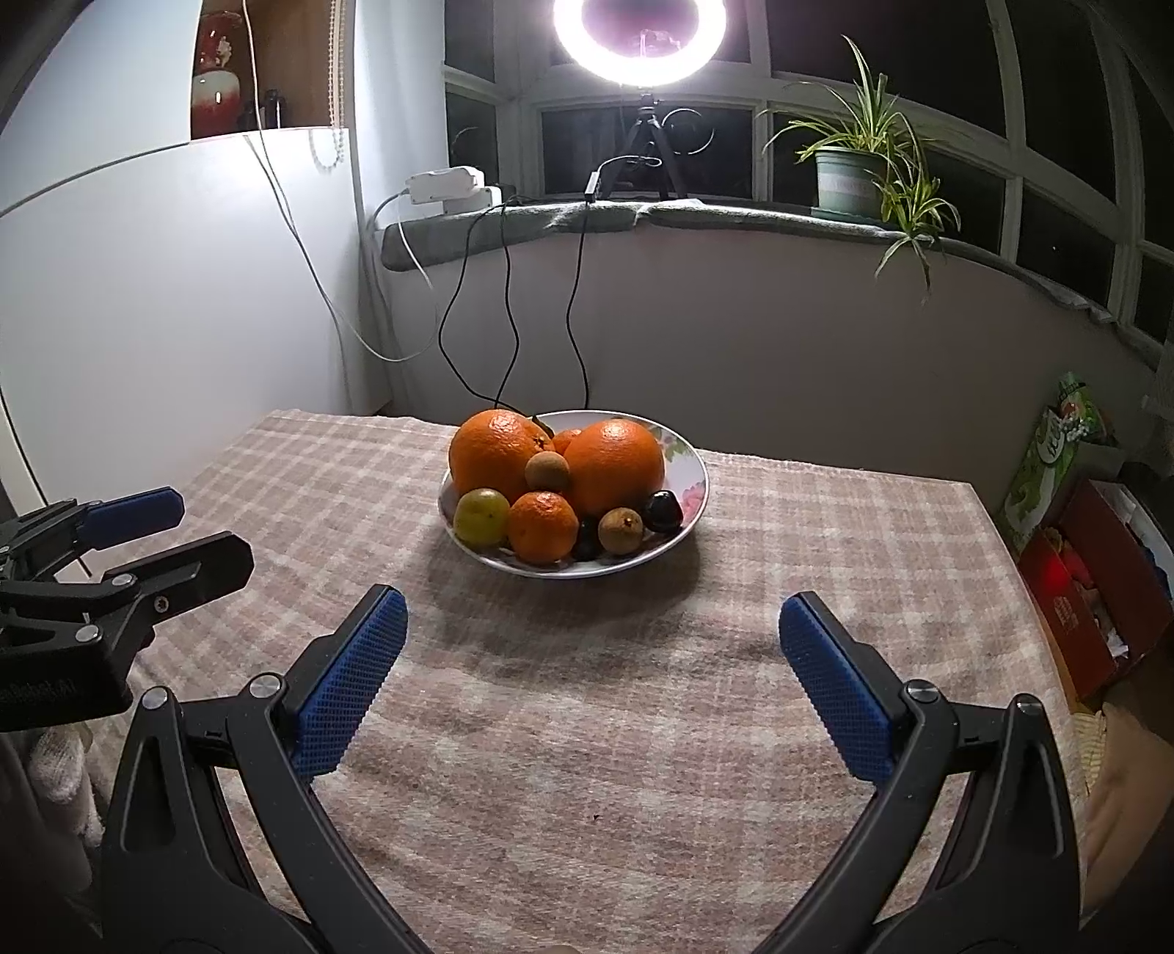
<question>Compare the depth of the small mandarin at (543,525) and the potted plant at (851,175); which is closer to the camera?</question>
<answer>The small mandarin is nearer the lens.</answer>
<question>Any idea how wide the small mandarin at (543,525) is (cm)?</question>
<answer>I'd estimate 3.9 centimetres.</answer>
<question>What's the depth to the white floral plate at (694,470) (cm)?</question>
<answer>30.1 centimetres from the camera.</answer>
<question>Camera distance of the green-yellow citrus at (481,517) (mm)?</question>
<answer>Roughly 243 millimetres from the viewpoint.</answer>
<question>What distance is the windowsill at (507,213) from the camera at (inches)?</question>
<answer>22.3 inches from the camera.</answer>
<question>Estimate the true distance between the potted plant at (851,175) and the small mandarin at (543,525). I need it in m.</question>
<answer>Estimated: 0.622 metres.</answer>
